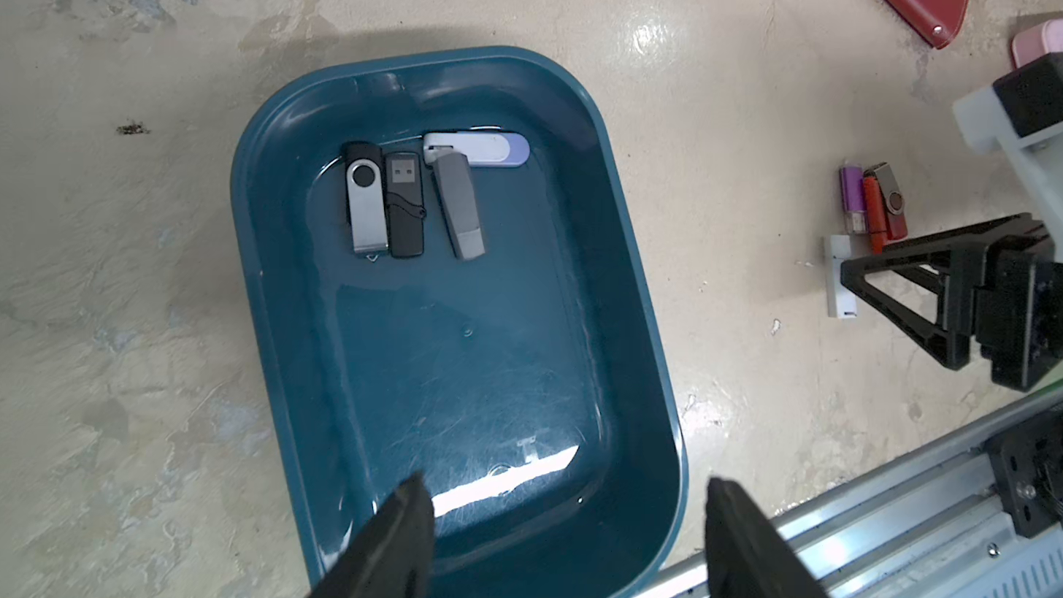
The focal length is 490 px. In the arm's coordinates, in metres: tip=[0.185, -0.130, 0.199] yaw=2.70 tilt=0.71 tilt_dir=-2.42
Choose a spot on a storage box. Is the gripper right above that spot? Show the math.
Storage box: at (462, 347)
Spot straight below the gripper: (468, 386)
Offset right in the image ≈ -0.004 m
Offset up in the image ≈ 0.020 m
Image right, in the arm's axes = (cos(yaw), sin(yaw)) = (cos(2.70), sin(2.70)) = (-0.904, 0.427)
Image up, in the arm's axes = (-sin(yaw), cos(yaw)) = (-0.427, -0.904)
Move = offset right × image right + offset up × image up = -0.004 × (-0.904, 0.427) + 0.020 × (-0.427, -0.904) = (-0.005, -0.020) m
Target = tip + move = (0.185, -0.130) + (-0.005, -0.020) = (0.180, -0.150) m
Distance to move = √((-0.005)² + (-0.020)²) = 0.021 m
Lined up (within 0.02 m)? 0.021 ≥ 0.02, so no
